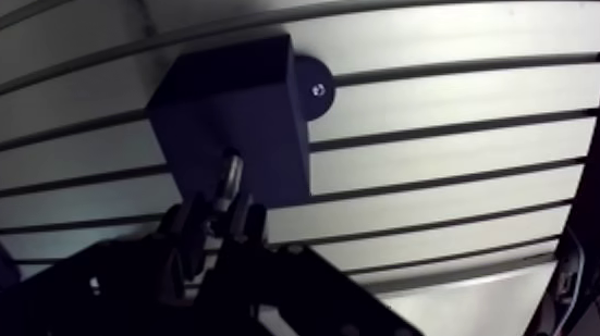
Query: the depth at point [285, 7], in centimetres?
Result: Depth: 23.9 cm.
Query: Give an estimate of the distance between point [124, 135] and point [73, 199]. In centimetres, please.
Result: 9.7 cm or so.
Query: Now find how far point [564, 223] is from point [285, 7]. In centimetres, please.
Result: I'd say 33.8 cm.
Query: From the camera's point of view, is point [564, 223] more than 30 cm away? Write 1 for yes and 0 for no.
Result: 1
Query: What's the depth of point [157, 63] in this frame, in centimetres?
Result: About 26.1 cm.
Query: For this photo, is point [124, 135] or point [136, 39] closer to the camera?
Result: The nearer one is point [136, 39].
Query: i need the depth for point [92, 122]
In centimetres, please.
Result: Maybe 29.4 cm.
